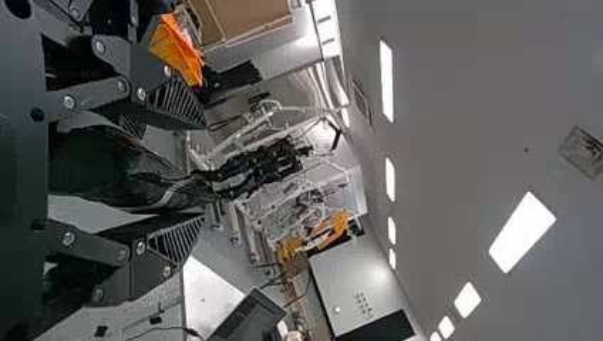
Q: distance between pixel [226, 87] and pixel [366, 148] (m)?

Around 3.052 m

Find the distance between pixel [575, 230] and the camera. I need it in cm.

Around 207.2 cm

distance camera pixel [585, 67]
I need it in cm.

Around 157.7 cm

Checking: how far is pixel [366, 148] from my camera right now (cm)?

Around 647.6 cm

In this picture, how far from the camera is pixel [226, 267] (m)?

Around 3.396 m

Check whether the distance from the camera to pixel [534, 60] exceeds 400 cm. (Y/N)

N

